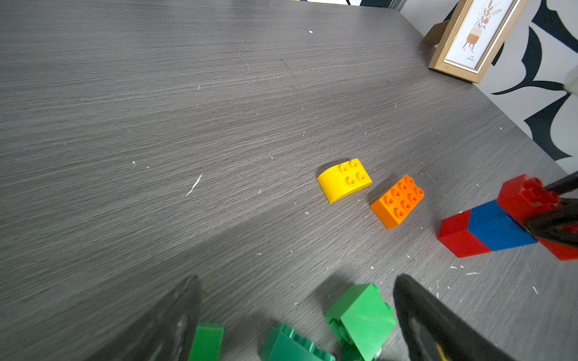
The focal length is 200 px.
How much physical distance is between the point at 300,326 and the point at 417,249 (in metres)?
0.157

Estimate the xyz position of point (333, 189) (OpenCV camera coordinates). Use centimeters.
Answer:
(4.3, 1.6, 21.9)

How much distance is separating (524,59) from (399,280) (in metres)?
0.721

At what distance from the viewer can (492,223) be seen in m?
0.197

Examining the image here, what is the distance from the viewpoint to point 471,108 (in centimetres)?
45.4

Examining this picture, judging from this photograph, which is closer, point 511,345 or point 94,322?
point 94,322

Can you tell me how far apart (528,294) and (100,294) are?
0.442 metres

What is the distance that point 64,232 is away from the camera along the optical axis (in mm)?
148

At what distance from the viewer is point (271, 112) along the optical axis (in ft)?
0.876

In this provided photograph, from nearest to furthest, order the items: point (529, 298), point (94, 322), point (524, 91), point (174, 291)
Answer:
point (174, 291)
point (94, 322)
point (529, 298)
point (524, 91)

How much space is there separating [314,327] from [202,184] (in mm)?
154

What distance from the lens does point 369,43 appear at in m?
0.461

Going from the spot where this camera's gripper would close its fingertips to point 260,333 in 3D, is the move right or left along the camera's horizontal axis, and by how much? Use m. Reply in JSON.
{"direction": "left", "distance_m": 0.026}

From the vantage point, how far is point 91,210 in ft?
0.524

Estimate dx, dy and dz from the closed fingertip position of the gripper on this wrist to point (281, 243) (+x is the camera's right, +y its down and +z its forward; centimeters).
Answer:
(-1.2, 1.1, 9.5)

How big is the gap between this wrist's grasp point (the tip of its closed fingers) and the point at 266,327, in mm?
90

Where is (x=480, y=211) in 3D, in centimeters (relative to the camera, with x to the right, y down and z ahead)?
(20.1, 3.8, 21.7)

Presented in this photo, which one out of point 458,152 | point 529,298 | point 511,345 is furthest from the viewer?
point 458,152

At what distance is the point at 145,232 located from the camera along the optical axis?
16.3 cm

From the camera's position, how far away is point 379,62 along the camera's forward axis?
428 mm

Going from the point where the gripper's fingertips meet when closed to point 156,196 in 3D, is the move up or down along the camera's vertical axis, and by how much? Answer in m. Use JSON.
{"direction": "up", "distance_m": 0.031}

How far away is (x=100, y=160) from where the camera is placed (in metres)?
0.179

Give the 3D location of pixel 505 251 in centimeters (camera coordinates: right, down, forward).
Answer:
(28.5, 9.9, 27.2)

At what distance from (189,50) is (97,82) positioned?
4.50 inches

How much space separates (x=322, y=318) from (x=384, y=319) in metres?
0.049

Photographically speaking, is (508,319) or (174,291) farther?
(508,319)

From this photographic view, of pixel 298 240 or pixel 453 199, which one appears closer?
pixel 298 240
